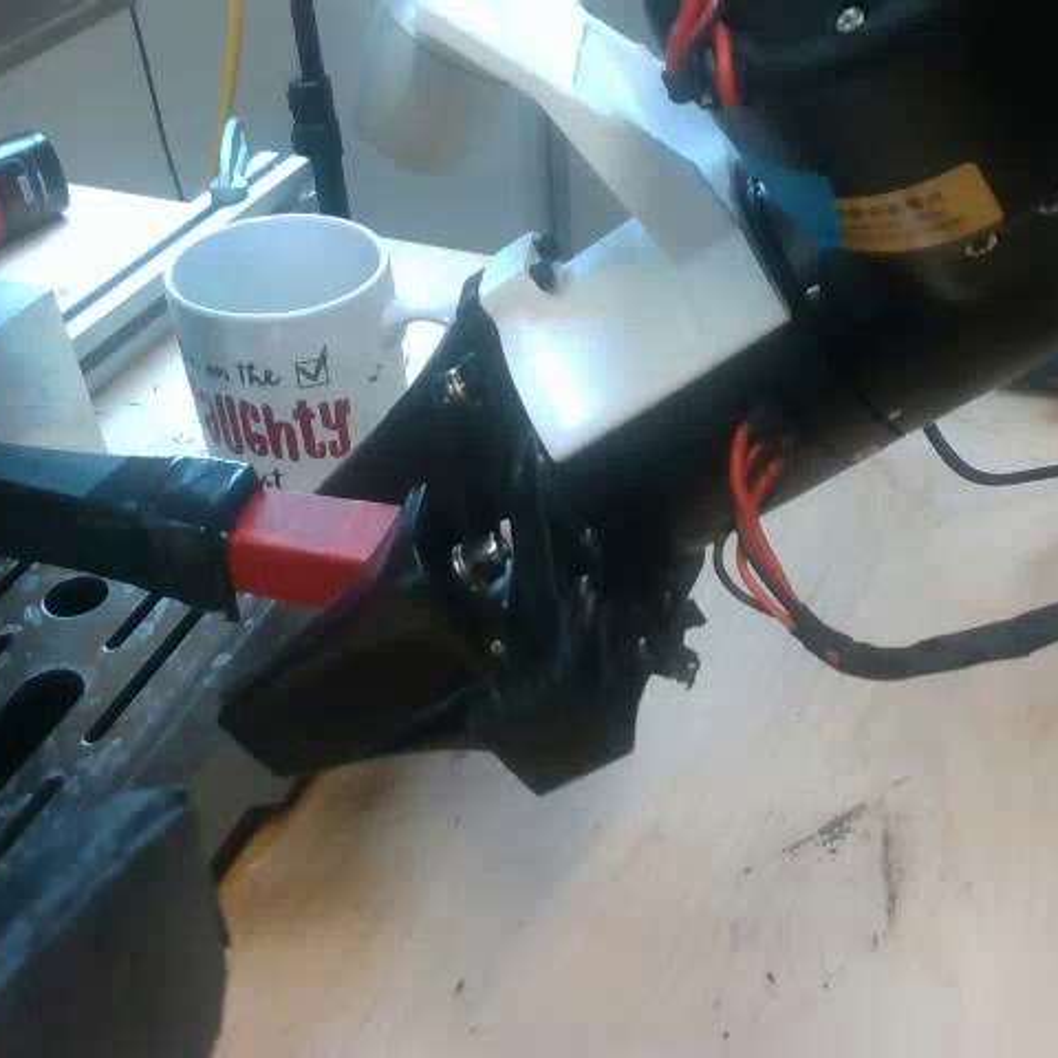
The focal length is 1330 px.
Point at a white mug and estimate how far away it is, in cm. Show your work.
Pixel: (289, 318)
Edges: (201, 421), (374, 236)
Size in pixels = sqrt((374 - 201)**2 + (421 - 236)**2) = 253 px
Physical size ~ 9.6 cm
Distance = focal length * physical size / size in pixels = 1330 * 9.6 / 253 = 50.5 cm
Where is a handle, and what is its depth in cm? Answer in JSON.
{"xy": [137, 519], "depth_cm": 28.0}
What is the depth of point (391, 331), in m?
0.49
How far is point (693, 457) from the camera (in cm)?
24.6
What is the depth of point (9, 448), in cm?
30.0
